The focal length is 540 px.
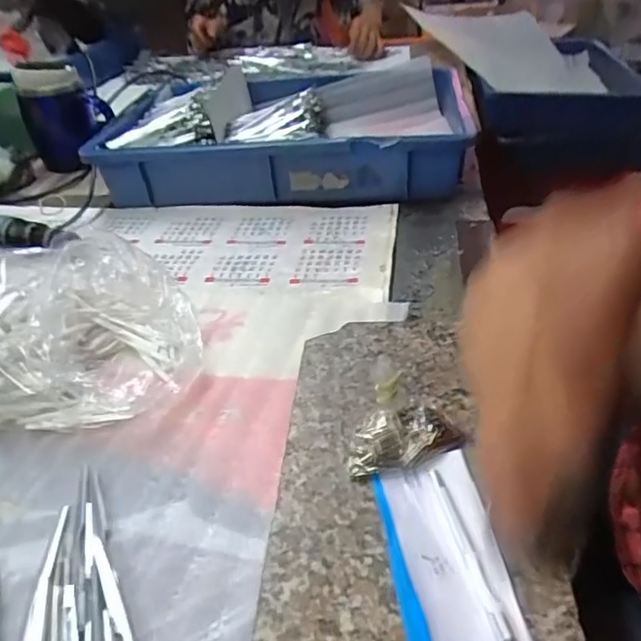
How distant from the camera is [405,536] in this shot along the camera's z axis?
0.250 metres

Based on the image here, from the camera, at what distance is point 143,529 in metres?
0.302

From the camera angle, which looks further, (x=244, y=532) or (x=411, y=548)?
(x=244, y=532)

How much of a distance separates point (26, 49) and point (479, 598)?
1.520m

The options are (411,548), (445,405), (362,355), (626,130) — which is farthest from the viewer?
(626,130)

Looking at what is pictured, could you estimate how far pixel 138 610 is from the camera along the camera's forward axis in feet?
0.874

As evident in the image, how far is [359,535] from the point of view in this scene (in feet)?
0.839

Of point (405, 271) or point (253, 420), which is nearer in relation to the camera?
point (253, 420)

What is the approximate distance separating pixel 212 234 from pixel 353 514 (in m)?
0.398

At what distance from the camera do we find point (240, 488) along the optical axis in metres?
0.318

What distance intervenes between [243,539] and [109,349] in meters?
0.205

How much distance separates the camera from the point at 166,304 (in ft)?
1.397

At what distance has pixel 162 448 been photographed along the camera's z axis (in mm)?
346

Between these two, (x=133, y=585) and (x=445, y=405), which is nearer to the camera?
(x=133, y=585)

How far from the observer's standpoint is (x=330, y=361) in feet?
1.166

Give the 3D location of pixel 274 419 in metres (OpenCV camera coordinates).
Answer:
(-0.030, 0.064, 0.351)

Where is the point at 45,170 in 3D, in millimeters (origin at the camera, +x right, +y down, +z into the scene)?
(-405, -220, 798)

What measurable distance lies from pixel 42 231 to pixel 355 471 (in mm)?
452

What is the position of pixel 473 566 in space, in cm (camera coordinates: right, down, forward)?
(6.6, 10.6, 23.5)

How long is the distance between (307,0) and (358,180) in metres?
0.980

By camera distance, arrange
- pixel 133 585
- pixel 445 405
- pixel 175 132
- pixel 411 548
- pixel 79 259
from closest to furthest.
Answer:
pixel 411 548 → pixel 133 585 → pixel 445 405 → pixel 79 259 → pixel 175 132

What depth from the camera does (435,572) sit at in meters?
0.235

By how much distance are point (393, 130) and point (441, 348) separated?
541mm
